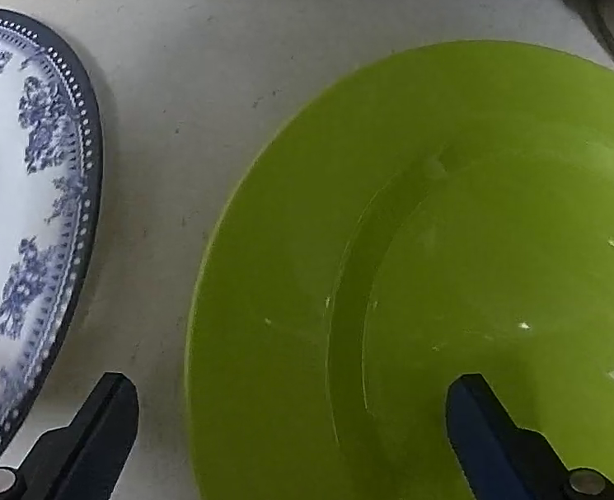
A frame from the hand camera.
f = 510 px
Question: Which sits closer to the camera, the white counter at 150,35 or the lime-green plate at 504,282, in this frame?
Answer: The lime-green plate

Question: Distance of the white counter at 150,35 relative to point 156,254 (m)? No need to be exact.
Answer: Approximately 0.09 m

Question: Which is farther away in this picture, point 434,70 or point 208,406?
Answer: Point 434,70

